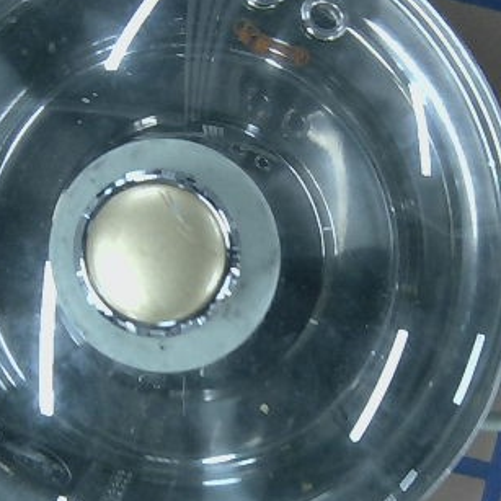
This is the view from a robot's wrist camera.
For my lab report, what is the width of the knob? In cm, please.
~7.0 cm
